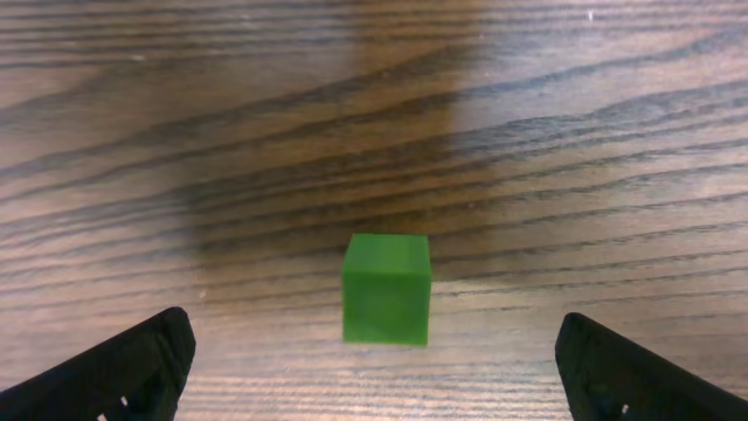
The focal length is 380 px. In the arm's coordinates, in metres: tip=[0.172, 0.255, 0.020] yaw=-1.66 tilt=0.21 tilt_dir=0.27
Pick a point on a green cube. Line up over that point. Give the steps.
Green cube: at (386, 288)
Spot straight below the gripper: (376, 310)
Gap right in the picture ≈ 0.002 m
Gap up in the picture ≈ 0.007 m
Picture right, in the arm's axes = (cos(yaw), sin(yaw)) = (cos(-1.66), sin(-1.66)) = (-0.089, -0.996)
Picture up, in the arm's axes = (-sin(yaw), cos(yaw)) = (0.996, -0.089)
Move = gap right * picture right + gap up * picture up = 0.002 * (-0.089, -0.996) + 0.007 * (0.996, -0.089) = (0.007, -0.003) m
Target = tip + move = (0.172, 0.255) + (0.007, -0.003) = (0.179, 0.252) m
Distance to move = sqrt(0.007^2 + (-0.003)^2) = 0.008 m
Already lined up (within 0.02 m)? 0.008 < 0.02, so yes
